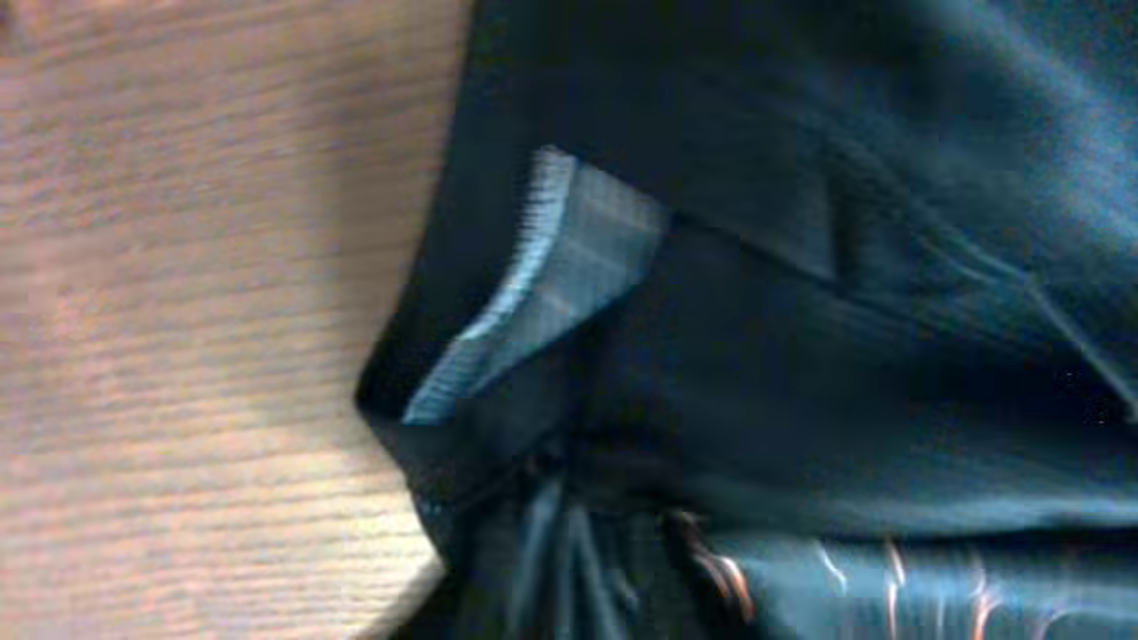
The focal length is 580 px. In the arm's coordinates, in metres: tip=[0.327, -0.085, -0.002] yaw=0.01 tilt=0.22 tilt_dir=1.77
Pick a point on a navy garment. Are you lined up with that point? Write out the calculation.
Navy garment: at (749, 393)
Spot straight below the gripper: (570, 502)
Error right in the image ≈ 0.029 m
Error up in the image ≈ 0.022 m
Image right, in the arm's axes = (cos(yaw), sin(yaw)) = (cos(0.01), sin(0.01)) = (1.000, 0.010)
Image up, in the arm's axes = (-sin(yaw), cos(yaw)) = (-0.010, 1.000)
Move = error right × image right + error up × image up = 0.029 × (1.000, 0.010) + 0.022 × (-0.010, 1.000) = (0.029, 0.022) m
Target = tip + move = (0.327, -0.085) + (0.029, 0.022) = (0.356, -0.063) m
Length of the move = √(0.029² + 0.022²) = 0.036 m
Lined up (within 0.02 m)? 0.036 ≥ 0.02, so no
